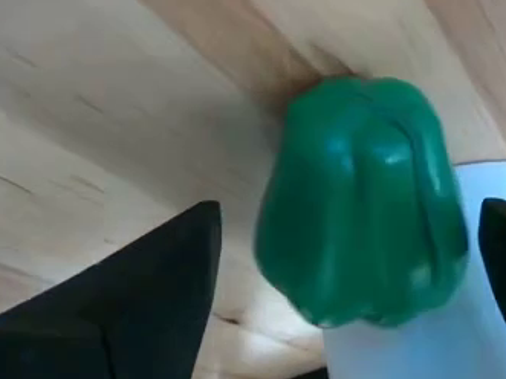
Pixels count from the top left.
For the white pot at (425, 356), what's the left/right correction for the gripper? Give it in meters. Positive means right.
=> +0.018
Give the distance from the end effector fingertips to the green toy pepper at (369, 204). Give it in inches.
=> 0.4
